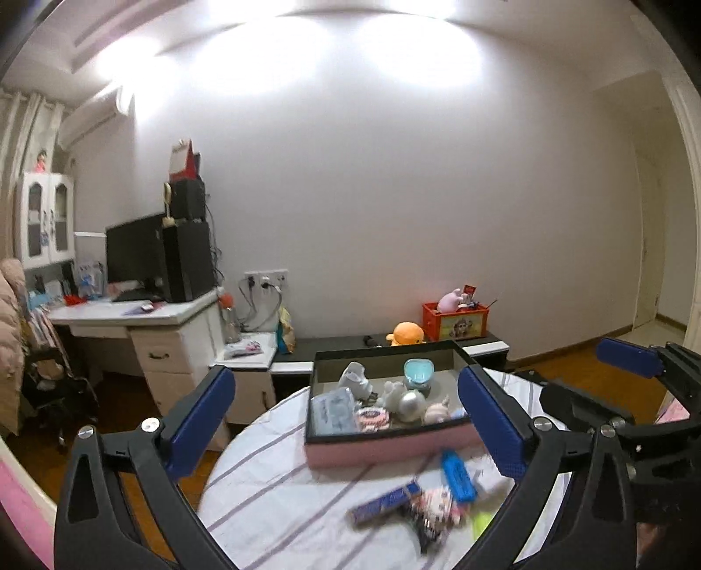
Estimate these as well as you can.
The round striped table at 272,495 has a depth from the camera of 0.23 meters.
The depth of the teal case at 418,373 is 0.43 meters.
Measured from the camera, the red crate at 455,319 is 1.27 meters away.
